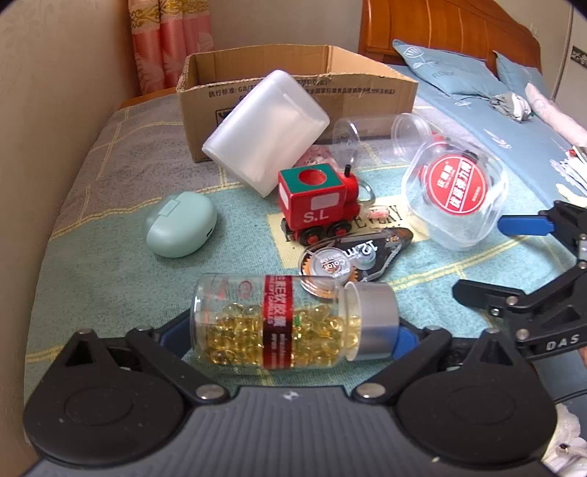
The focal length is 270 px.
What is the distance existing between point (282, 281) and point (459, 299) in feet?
0.403

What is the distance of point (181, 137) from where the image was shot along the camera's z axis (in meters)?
0.282

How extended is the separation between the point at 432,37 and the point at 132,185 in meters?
1.508

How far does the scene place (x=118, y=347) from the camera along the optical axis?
3.15 inches

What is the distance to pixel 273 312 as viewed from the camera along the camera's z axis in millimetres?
109

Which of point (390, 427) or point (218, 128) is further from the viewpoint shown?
point (218, 128)

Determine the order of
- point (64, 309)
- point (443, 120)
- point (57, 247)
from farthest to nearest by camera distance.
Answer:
point (443, 120) → point (57, 247) → point (64, 309)

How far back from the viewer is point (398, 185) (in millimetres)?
237

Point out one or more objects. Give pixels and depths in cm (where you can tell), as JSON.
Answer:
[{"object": "red toy train", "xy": [317, 204], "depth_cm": 16.1}, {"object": "correction tape", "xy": [352, 258], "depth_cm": 16.8}, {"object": "frosted white box", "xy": [265, 130], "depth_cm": 18.1}, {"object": "clear capsule bottle", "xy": [293, 324]}, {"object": "open cardboard box", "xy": [293, 79]}, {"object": "mint case", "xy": [180, 224], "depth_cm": 17.1}]

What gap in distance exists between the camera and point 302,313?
11.0 centimetres

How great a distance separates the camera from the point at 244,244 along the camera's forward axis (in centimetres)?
18.9

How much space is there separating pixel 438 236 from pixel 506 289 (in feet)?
0.215

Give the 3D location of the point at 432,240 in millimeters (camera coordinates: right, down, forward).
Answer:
(111, -4, 194)

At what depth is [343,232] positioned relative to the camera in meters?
0.188

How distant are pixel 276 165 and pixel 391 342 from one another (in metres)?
0.144

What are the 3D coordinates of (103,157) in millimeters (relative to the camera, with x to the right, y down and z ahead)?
(-230, -109, 268)

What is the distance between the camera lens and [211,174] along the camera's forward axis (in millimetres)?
240

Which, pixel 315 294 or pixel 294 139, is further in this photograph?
pixel 294 139
